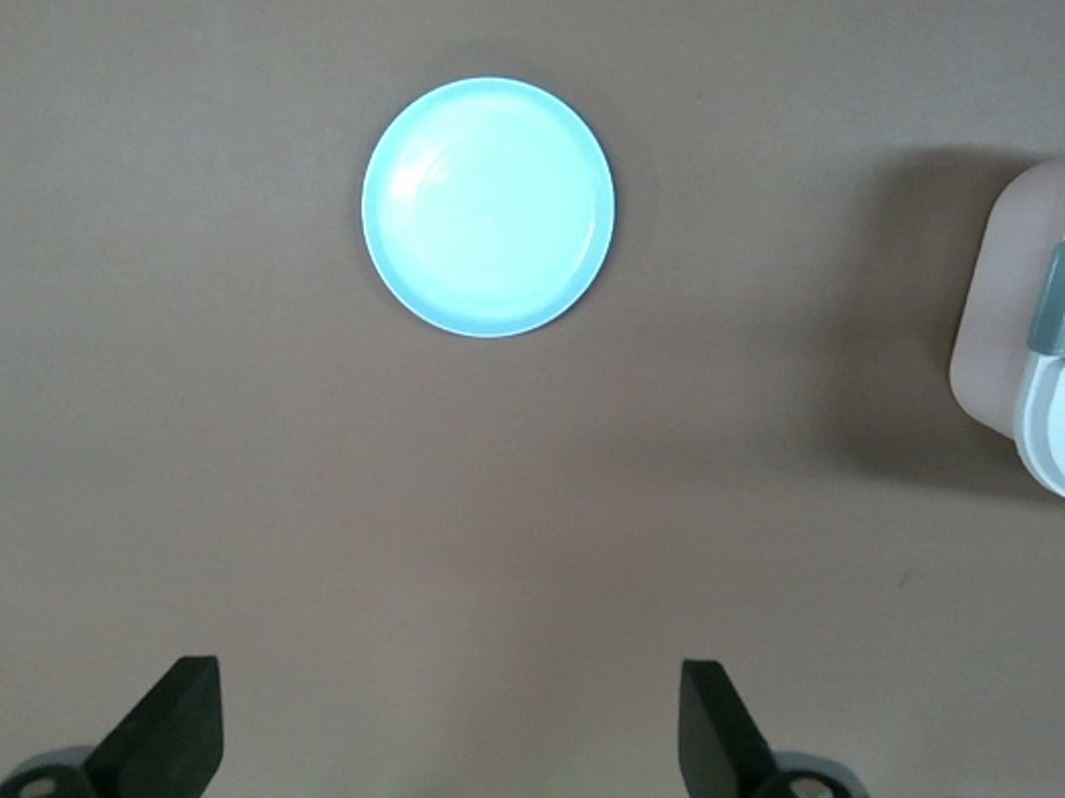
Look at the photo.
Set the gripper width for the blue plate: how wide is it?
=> 7.3 inches
